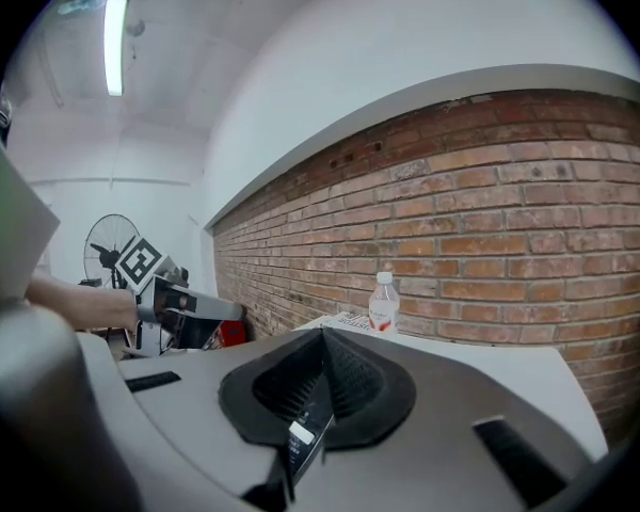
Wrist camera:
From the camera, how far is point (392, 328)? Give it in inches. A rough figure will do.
roughly 12 inches
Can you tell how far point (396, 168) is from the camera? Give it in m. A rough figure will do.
roughly 0.44 meters
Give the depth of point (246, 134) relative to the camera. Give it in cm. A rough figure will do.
roughly 87 centimeters
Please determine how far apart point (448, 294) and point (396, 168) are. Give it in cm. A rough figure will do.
roughly 41 centimeters
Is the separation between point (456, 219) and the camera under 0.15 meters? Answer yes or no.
no
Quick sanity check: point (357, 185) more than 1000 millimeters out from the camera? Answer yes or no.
no
